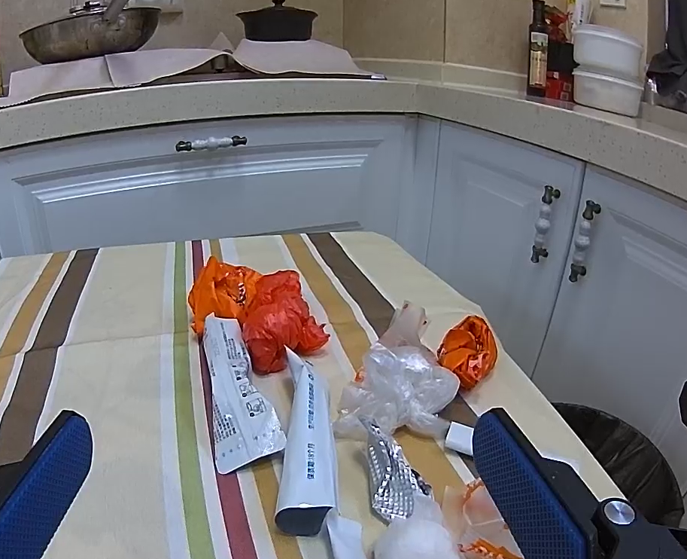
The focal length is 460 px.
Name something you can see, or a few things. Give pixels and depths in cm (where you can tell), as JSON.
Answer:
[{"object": "white tube", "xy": [308, 447], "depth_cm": 22.0}, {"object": "clear crumpled bag", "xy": [398, 386]}, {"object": "flat printed packet", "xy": [240, 401], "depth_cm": 25.7}, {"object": "dark lidded pot", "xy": [278, 20], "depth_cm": 91.7}, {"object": "silver blister strip", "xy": [390, 478], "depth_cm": 22.7}, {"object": "steel wok", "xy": [89, 33], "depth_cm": 69.0}]

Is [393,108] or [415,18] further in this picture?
[415,18]

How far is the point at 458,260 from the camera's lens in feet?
2.835

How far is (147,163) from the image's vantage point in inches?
27.05

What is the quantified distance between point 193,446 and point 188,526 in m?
0.059

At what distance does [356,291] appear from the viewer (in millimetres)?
441

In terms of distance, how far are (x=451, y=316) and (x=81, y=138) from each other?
59.9 centimetres

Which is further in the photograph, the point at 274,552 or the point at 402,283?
the point at 402,283

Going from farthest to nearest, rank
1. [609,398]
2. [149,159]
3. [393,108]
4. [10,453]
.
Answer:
1. [393,108]
2. [149,159]
3. [609,398]
4. [10,453]

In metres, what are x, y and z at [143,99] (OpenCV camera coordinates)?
(-0.300, -0.279, 0.628)

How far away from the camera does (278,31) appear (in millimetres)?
928

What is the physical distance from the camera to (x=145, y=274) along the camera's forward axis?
45.1 cm

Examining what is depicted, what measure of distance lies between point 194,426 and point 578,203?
0.574m

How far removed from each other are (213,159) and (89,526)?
645 mm

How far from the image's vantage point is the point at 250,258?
49.6 cm

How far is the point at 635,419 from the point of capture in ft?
1.767

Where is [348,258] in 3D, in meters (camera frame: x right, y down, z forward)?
(0.006, -0.023, 0.508)

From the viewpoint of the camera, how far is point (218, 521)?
20.7cm
